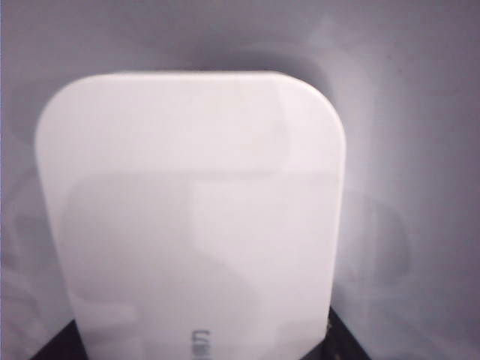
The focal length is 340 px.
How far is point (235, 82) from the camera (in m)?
0.066
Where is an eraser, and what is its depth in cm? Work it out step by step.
Location: (196, 203)
Endpoints: (49, 216), (339, 216)
Size in the image = 339 − 49 = 290 px
Physical size ≈ 6.3 cm
Depth = focal length × physical size / size in the image = 340 × 6.3 / 290 = 7.4 cm
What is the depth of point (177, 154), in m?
0.070
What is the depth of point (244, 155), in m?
0.071
